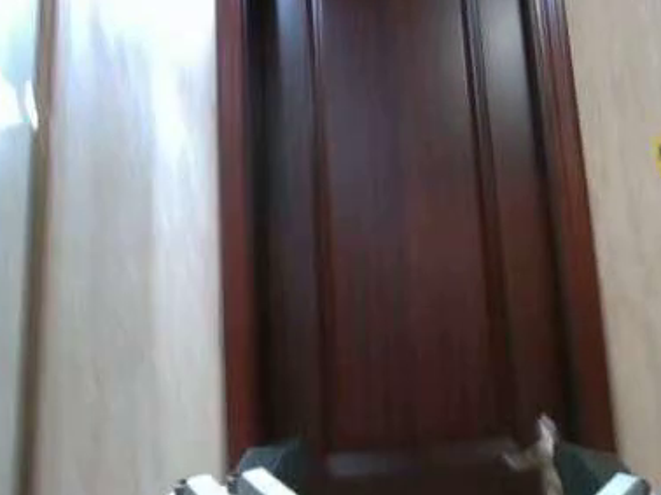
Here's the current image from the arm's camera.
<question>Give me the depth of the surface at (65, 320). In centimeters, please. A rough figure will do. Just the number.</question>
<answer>138</answer>
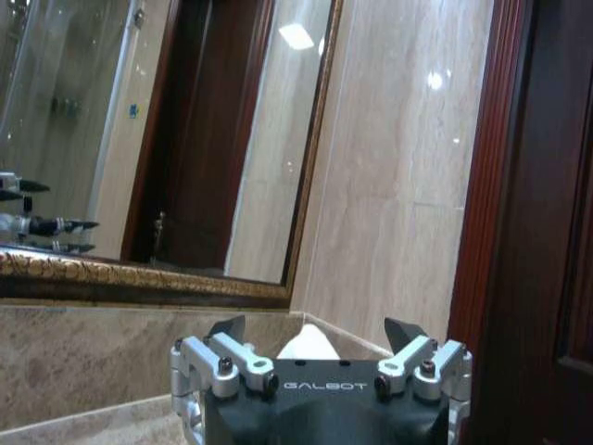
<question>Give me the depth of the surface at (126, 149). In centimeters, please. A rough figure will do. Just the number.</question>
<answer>165</answer>
